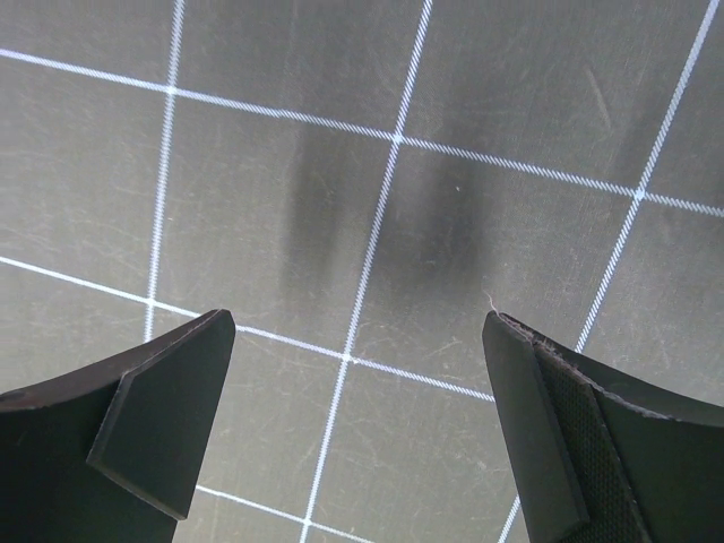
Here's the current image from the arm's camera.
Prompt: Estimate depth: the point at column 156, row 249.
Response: It's 22.7cm away.

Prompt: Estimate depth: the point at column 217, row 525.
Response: It's 26.6cm away.

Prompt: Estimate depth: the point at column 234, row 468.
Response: It's 25.3cm away.

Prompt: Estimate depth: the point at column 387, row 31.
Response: It's 18.5cm away.

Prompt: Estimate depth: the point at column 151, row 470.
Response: It's 9.5cm away.

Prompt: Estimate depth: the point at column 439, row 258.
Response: It's 20.4cm away.

